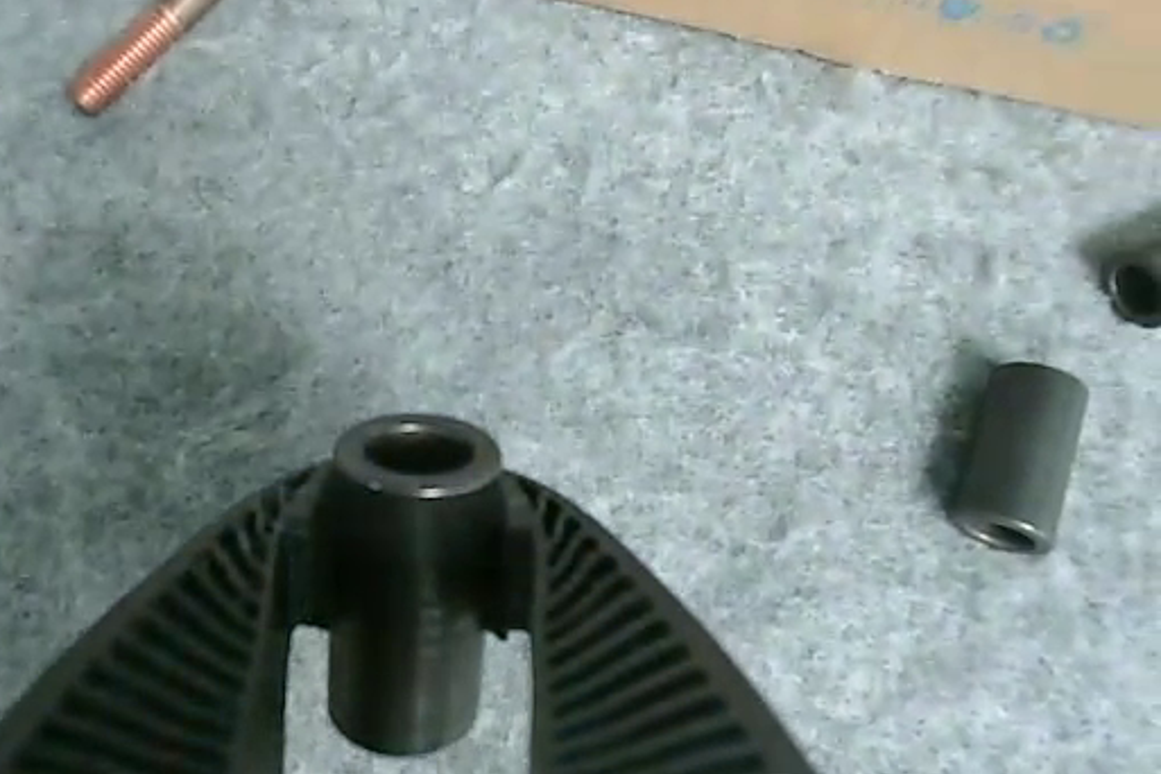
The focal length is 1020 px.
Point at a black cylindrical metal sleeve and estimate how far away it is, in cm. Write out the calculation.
Location: (1008, 501)
Edge pixels: (997, 546), (1041, 365)
Size in the image = sqrt((1041 - 997)^2 + (546 - 365)^2) = 186 px
Physical size: about 3.6 cm
Depth = focal length * physical size / size in the image = 1020 * 3.6 / 186 = 19.7 cm
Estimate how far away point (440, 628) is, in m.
0.113
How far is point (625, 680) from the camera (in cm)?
9.2
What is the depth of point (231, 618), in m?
0.096
